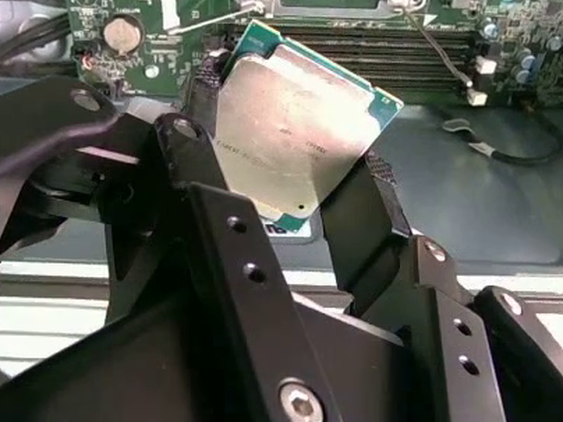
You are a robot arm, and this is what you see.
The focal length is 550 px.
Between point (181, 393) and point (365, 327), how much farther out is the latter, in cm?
3.0 cm

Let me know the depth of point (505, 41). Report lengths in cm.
31.0 cm

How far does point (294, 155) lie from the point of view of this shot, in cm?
15.3 cm

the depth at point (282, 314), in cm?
7.8 cm

